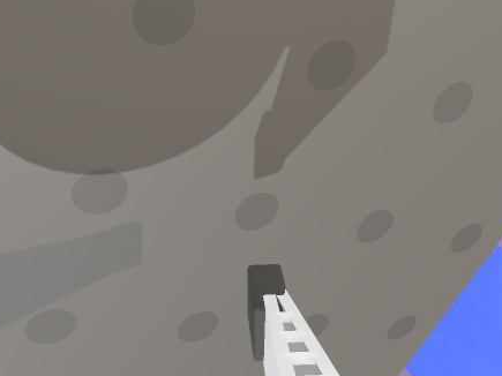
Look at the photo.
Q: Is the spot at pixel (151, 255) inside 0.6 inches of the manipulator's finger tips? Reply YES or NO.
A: NO
